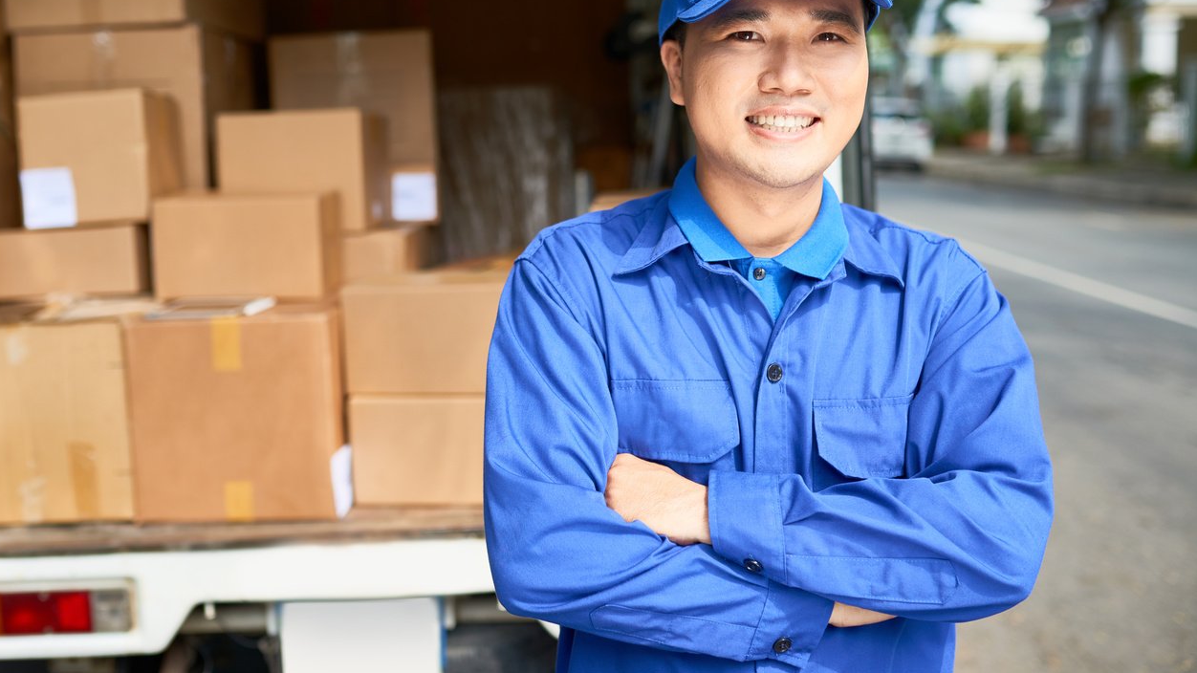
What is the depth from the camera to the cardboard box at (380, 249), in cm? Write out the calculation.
Edges: (341, 259), (428, 240)
Real span across the view ≈ 23.8 cm
Apparent span = √((428 − 341)² + (259 − 240)²) = 89 px
Focal length ≈ 1130 px
Depth = focal length × real span / apparent span = 1130 × 23.8 / 89 = 302.2 cm
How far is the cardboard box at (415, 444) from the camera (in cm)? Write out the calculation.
Edges: (349, 443), (483, 443)
Real span across the view ≈ 29.7 cm
Apparent span = 483 − 349 = 134 px
Depth = focal length × real span / apparent span = 1130 × 29.7 / 134 = 250.5 cm
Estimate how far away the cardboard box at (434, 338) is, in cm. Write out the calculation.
Edges: (342, 323), (494, 323)
Real span across the view ≈ 33.7 cm
Apparent span = 494 − 342 = 152 px
Depth = focal length × real span / apparent span = 1130 × 33.7 / 152 = 250.5 cm
